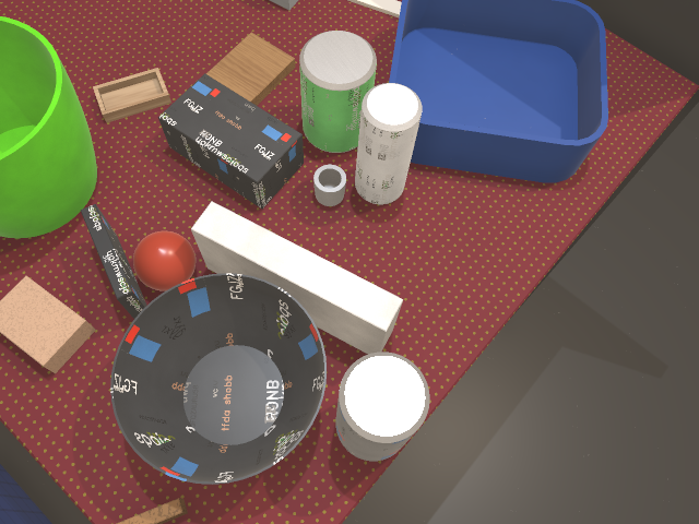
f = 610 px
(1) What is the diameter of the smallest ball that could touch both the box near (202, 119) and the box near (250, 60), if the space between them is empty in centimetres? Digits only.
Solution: 1.6
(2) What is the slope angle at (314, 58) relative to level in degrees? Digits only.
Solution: 0
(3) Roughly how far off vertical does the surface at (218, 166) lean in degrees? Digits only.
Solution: 0
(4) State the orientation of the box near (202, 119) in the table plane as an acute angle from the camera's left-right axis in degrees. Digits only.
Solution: 36
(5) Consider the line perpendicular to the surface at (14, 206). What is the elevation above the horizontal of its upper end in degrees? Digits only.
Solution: 6
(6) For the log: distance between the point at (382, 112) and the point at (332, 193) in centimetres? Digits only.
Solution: 11.6
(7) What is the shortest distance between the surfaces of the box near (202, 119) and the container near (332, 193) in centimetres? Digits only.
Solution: 2.8
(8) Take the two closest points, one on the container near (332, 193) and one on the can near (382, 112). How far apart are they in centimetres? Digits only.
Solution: 1.1
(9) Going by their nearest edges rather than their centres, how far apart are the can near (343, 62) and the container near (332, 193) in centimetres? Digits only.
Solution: 3.3
